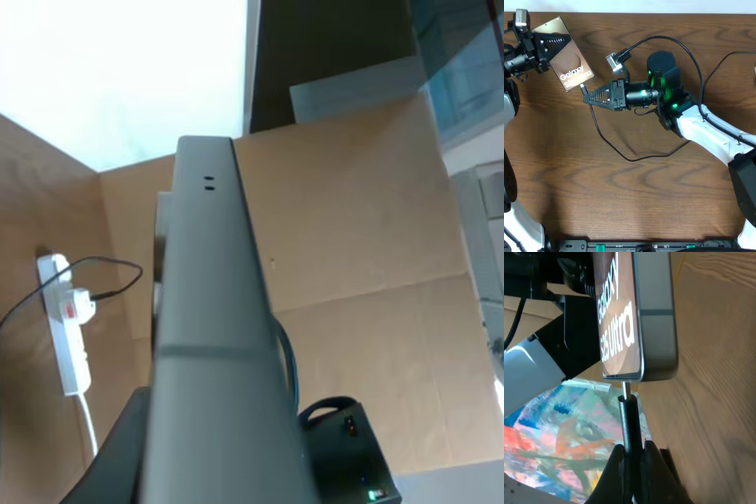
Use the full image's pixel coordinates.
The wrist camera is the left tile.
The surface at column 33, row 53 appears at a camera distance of 0.476m.
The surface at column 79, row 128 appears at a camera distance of 0.739m.
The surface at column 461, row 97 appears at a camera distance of 3.582m.
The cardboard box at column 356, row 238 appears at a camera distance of 1.071m.
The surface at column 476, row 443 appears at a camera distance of 1.085m.
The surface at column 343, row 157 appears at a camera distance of 1.068m.
